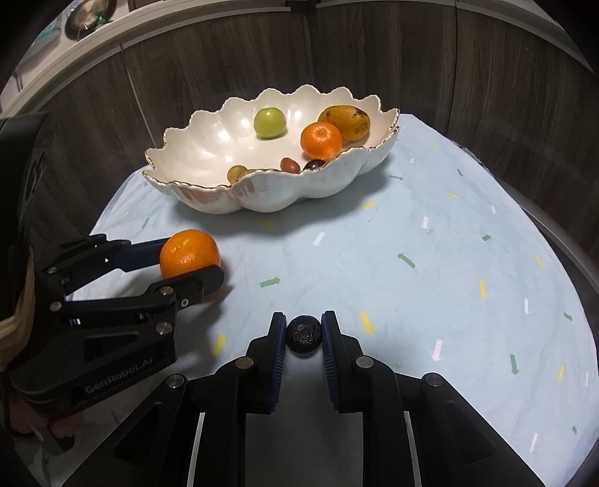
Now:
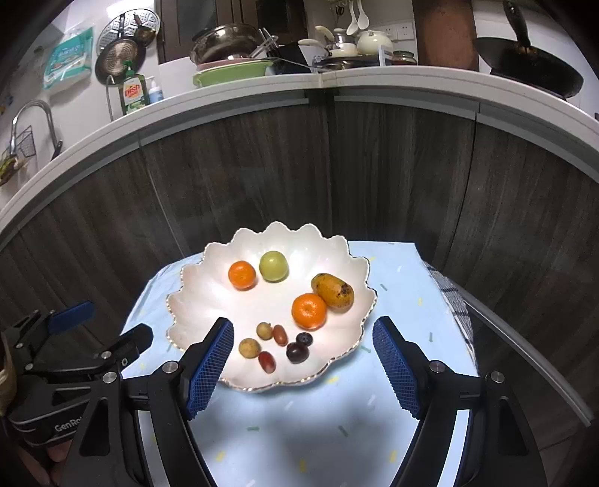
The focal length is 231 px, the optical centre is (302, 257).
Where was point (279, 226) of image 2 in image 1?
[272, 92]
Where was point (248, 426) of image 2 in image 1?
[262, 279]
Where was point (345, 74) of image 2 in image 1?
out of view
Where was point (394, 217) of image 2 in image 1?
[386, 98]
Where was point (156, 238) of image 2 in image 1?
[133, 142]
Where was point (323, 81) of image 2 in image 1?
out of view
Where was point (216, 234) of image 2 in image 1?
hidden
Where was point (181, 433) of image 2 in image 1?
on the gripper
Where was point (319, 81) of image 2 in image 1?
out of view
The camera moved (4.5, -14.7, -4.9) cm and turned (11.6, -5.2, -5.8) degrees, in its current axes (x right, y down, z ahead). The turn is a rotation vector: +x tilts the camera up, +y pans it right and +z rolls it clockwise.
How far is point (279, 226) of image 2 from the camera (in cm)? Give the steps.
Match in image 1: (272, 92)
Lens distortion: too large to triangulate
Depth by eye ≈ 39.4 cm
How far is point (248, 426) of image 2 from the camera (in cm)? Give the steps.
Match in image 1: (262, 279)
Lens distortion: too large to triangulate
Depth by eye ≈ 20.9 cm
